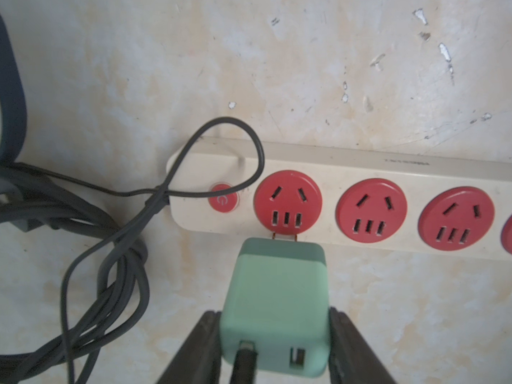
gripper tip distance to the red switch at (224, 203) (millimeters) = 58
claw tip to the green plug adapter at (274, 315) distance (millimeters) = 14
